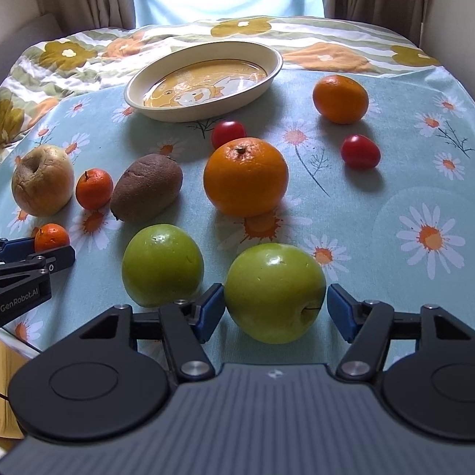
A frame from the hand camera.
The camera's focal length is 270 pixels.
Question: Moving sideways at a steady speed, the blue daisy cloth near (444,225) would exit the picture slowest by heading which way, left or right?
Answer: Left.

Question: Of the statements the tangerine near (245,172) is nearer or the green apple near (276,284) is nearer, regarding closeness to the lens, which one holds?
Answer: The green apple is nearer.

